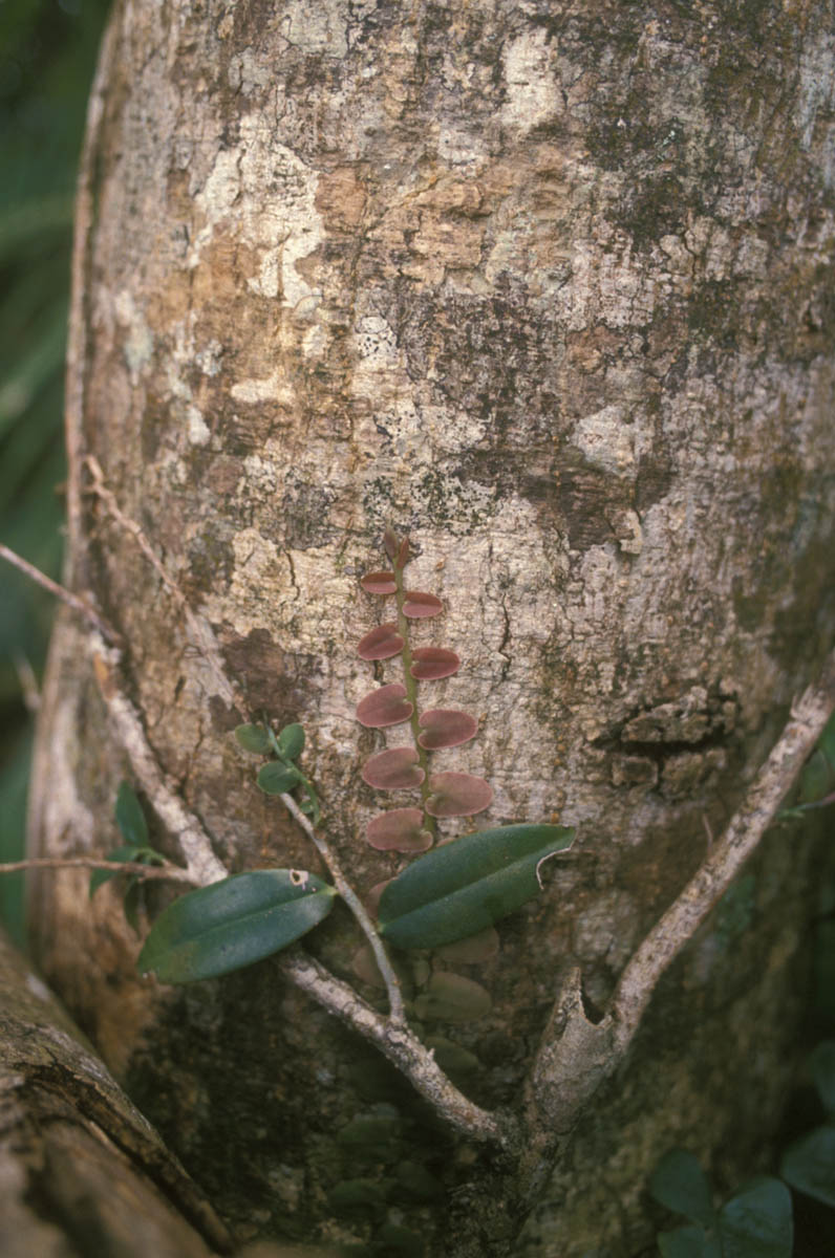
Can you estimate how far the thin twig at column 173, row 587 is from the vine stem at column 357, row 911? 11.9 cm
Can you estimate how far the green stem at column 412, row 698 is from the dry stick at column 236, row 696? 5.8 cm
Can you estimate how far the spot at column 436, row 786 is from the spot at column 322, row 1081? 10.5 cm
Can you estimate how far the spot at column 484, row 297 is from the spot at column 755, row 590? 13.1 cm
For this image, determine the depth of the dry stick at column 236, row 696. 37.6 cm
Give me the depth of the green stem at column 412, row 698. 36.2 cm
